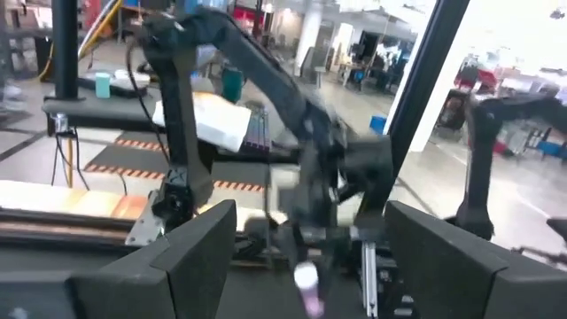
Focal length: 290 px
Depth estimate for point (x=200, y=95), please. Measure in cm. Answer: 85.9 cm.
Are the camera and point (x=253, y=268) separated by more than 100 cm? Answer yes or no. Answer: No.
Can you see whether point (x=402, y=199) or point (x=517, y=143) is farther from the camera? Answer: Point (x=517, y=143).
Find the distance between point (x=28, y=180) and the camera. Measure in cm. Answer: 188.8 cm.
